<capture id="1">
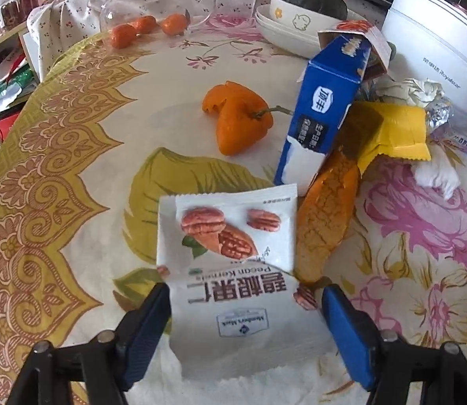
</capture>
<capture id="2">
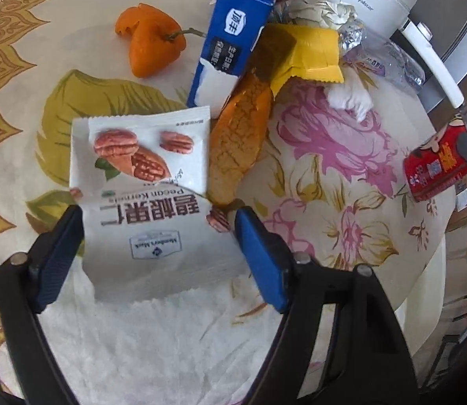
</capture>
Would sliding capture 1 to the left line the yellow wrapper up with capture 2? yes
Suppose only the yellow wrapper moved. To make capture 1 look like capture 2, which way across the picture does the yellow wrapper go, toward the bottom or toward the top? toward the top
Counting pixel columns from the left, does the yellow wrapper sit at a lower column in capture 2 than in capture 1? yes
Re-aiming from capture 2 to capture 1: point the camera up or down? up
